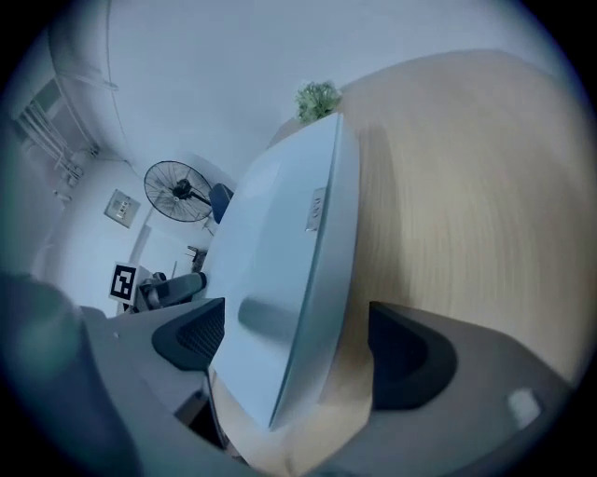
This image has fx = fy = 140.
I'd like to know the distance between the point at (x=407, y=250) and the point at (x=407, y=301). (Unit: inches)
1.7 inches

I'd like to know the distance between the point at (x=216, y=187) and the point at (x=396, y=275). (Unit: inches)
36.3 inches

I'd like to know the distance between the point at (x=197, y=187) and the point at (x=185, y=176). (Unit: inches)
6.9 inches

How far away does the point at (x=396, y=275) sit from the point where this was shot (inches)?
4.1 inches

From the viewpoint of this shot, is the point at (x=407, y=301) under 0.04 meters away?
no

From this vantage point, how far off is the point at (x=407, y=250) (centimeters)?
10.6 centimeters

